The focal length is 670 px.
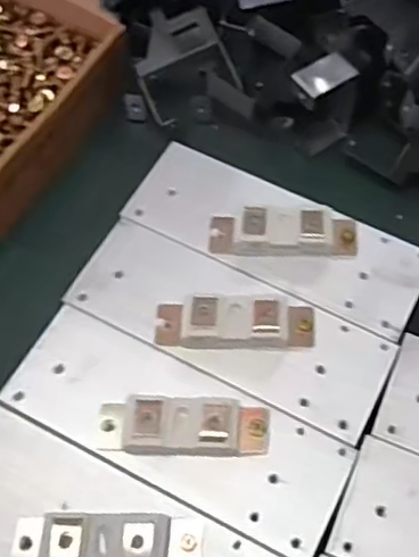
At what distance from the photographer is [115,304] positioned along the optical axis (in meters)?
0.401

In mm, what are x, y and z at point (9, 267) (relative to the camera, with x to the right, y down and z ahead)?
(-133, -7, 470)

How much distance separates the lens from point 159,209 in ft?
1.406

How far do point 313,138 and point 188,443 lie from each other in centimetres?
26.2

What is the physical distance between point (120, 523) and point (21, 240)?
227 millimetres

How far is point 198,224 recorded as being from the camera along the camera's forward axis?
16.50 inches

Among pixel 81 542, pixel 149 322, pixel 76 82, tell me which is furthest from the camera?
pixel 76 82

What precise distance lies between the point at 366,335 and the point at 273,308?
0.190 ft

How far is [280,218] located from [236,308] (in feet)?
0.208

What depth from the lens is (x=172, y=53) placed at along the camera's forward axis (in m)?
0.493

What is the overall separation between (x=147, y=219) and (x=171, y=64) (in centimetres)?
13.3

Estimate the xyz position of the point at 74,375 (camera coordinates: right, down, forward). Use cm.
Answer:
(-7.3, 5.4, 38.1)

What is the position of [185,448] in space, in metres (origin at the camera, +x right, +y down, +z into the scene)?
(-0.011, 0.086, 0.341)

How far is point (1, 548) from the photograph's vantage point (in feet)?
1.125

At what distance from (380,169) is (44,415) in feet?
0.893

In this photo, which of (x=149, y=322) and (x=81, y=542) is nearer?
(x=81, y=542)

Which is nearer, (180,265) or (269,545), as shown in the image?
(269,545)

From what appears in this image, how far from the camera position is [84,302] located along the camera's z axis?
0.401m

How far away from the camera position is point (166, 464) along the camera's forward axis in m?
0.355

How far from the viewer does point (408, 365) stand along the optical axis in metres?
0.370

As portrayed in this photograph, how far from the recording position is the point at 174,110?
0.513m

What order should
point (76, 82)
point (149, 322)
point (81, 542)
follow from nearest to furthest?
point (81, 542) < point (149, 322) < point (76, 82)
